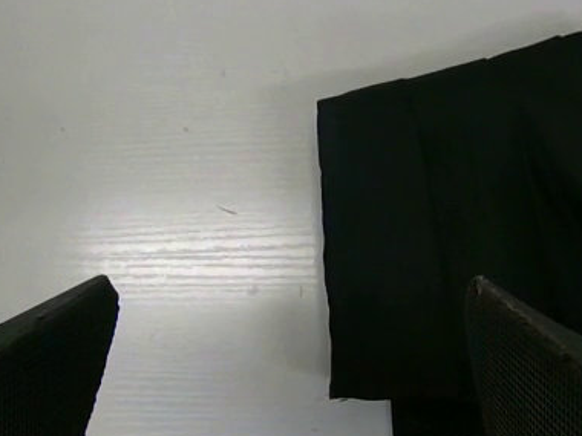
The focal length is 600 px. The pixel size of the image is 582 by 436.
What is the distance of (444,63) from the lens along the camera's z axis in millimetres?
391

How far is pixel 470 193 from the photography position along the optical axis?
33.5 centimetres

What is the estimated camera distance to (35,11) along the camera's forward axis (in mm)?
388

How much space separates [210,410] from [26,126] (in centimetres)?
20.9

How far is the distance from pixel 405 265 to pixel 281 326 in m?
0.088

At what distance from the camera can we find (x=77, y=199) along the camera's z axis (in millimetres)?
374

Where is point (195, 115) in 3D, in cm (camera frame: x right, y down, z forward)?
(-6.0, -6.5, 38.2)

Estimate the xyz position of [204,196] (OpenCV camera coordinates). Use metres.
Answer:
(-0.053, -0.013, 0.376)

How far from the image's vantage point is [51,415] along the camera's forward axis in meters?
0.114

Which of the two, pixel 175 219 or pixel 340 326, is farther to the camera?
pixel 175 219

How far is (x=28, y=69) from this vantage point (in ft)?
1.256

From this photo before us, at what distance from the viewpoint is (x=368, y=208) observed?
33.6 cm

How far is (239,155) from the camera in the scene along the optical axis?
1.245 ft

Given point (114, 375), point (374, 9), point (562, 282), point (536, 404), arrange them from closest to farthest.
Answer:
point (536, 404)
point (562, 282)
point (114, 375)
point (374, 9)

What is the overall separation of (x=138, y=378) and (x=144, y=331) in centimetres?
2.8

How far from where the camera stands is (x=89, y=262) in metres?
0.370

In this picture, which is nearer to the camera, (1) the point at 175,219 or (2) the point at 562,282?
(2) the point at 562,282

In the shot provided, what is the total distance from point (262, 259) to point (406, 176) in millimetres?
102

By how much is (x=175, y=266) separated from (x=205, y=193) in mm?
49

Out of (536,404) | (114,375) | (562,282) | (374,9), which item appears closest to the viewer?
(536,404)

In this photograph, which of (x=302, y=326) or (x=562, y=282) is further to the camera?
(x=302, y=326)

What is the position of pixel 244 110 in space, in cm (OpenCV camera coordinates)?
(-2.9, -6.8, 38.3)

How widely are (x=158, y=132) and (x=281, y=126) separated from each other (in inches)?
3.03
